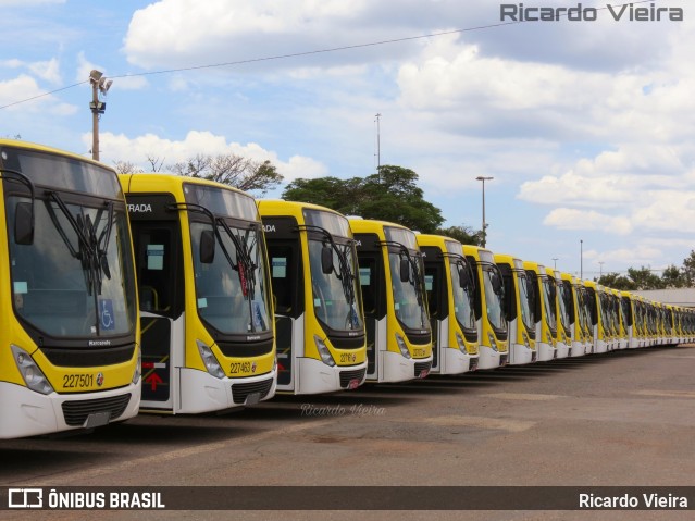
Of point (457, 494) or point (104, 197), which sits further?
point (104, 197)

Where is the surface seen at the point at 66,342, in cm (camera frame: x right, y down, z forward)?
(-250, 73, 906)

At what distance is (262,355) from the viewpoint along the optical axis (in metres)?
12.1

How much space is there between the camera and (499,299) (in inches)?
862

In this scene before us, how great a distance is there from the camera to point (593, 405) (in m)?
16.4

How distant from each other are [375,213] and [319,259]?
141 feet

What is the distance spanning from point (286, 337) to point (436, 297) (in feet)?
19.1

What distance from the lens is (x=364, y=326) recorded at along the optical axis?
1528cm

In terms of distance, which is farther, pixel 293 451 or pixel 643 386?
pixel 643 386

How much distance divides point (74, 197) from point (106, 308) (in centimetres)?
110

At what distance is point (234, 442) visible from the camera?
11.4 metres

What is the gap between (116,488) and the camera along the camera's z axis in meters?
8.24

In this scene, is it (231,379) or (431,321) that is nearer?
(231,379)

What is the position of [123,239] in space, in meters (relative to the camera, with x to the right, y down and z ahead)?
(-2.29, -0.21, 10.38)

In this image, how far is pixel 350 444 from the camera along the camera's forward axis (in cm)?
1111

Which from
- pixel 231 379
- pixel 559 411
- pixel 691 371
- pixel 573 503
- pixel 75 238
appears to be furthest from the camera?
pixel 691 371

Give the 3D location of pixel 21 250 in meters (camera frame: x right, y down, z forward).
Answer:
(-2.85, -0.09, 8.87)

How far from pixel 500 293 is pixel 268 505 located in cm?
1500

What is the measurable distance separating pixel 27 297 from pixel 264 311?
13.2ft

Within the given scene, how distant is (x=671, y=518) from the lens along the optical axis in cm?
732

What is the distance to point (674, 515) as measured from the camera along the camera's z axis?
7424mm

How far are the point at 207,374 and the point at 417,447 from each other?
244cm

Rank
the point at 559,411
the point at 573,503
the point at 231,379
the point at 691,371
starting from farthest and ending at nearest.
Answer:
the point at 691,371, the point at 559,411, the point at 231,379, the point at 573,503
